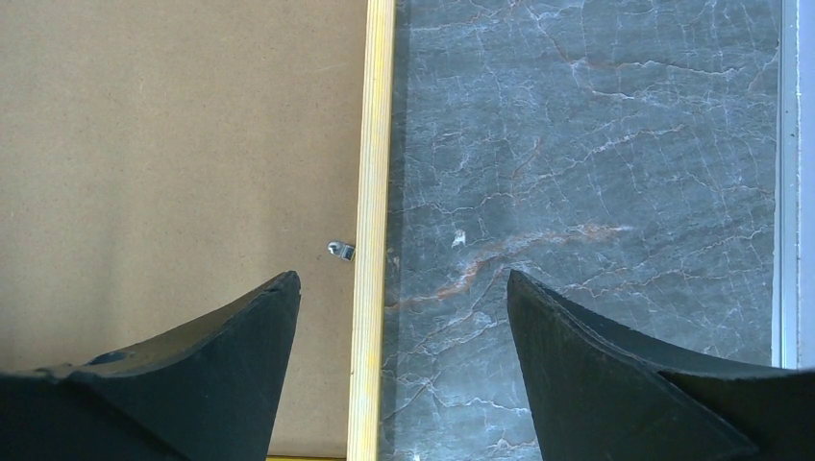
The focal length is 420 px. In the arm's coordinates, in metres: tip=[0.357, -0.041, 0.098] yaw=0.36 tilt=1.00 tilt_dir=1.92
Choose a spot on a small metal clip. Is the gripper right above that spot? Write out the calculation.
Small metal clip: pixel (340, 249)
Spot straight below the gripper: (401, 279)
Offset right in the picture ≈ -0.034 m
Offset up in the picture ≈ 0.017 m
Picture right, in the arm's axes = (cos(yaw), sin(yaw)) = (cos(0.36), sin(0.36)) = (0.936, 0.352)
Picture up, in the arm's axes = (-sin(yaw), cos(yaw)) = (-0.352, 0.936)
Move = offset right × picture right + offset up × picture up = -0.034 × (0.936, 0.352) + 0.017 × (-0.352, 0.936) = (-0.038, 0.004) m
Goal = tip + move = (0.357, -0.041) + (-0.038, 0.004) = (0.319, -0.037) m
Distance to move = √((-0.038)² + 0.004²) = 0.038 m
Lined up (within 0.02 m)? 0.038 ≥ 0.02, so no
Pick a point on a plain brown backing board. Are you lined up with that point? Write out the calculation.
Plain brown backing board: pixel (182, 103)
Spot straight below the gripper: (401, 279)
Offset right in the picture ≈ -0.129 m
Offset up in the picture ≈ 0.104 m
Picture right, in the arm's axes = (cos(yaw), sin(yaw)) = (cos(0.36), sin(0.36)) = (0.936, 0.352)
Picture up, in the arm's axes = (-sin(yaw), cos(yaw)) = (-0.352, 0.936)
Move = offset right × picture right + offset up × picture up = -0.129 × (0.936, 0.352) + 0.104 × (-0.352, 0.936) = (-0.157, 0.052) m
Goal = tip + move = (0.357, -0.041) + (-0.157, 0.052) = (0.200, 0.011) m
Distance to move = √((-0.157)² + 0.052²) = 0.165 m
Lined up (within 0.02 m)? 0.165 ≥ 0.02, so no
